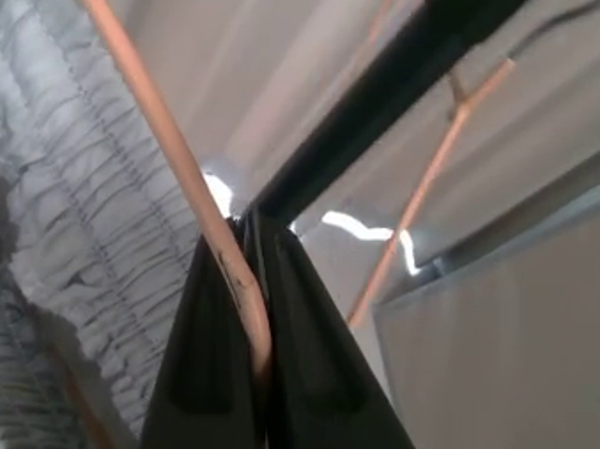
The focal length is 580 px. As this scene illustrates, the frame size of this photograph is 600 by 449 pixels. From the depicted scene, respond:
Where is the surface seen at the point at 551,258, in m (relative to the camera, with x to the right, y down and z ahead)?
(0.471, 0.068, 1.195)

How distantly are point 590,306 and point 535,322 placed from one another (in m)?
0.105

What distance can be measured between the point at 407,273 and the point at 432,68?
4.737ft

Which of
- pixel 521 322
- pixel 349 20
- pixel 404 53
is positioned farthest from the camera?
pixel 521 322

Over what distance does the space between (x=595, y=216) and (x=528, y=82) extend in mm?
275

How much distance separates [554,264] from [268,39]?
0.688m

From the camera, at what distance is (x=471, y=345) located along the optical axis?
1.280 meters

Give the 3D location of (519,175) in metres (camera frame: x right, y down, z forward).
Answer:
(0.476, -0.106, 1.384)

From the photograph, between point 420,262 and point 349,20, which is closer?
point 349,20

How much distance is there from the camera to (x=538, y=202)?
138.5cm

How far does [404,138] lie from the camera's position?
1263 millimetres

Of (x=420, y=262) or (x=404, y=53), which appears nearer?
(x=404, y=53)

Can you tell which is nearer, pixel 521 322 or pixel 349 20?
pixel 349 20

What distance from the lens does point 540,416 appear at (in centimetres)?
113.6

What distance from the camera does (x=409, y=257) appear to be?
64.79 inches

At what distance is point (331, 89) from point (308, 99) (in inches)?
2.06

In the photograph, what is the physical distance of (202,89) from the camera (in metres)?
1.099

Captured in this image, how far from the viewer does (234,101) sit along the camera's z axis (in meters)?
1.149

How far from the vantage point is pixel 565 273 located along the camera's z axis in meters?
1.167

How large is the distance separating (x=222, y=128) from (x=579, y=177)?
2.477 ft

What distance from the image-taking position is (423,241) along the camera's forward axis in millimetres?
1609

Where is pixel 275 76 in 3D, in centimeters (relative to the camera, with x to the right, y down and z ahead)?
(-5.2, -28.0, 110.8)

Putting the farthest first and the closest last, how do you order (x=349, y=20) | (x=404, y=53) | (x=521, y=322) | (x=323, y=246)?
(x=323, y=246)
(x=521, y=322)
(x=349, y=20)
(x=404, y=53)
